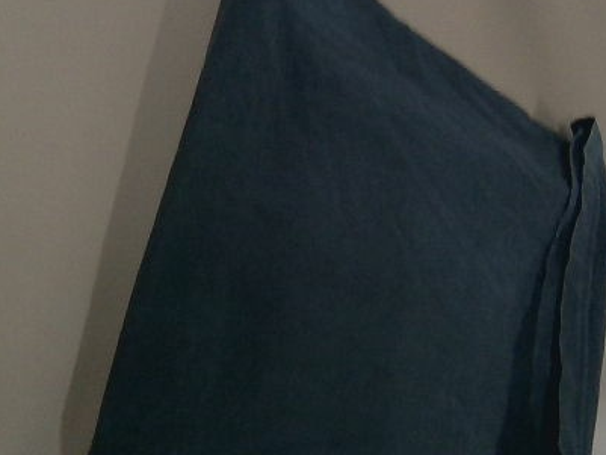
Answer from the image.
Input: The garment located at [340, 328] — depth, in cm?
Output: About 34.2 centimeters
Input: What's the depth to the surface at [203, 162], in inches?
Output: About 12.1 inches
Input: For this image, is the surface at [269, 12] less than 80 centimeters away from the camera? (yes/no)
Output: Yes
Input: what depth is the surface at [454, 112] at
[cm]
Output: About 41.7 centimeters
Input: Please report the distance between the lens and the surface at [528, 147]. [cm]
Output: About 45.4 centimeters
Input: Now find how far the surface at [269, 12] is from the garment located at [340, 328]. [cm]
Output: About 15.6 centimeters
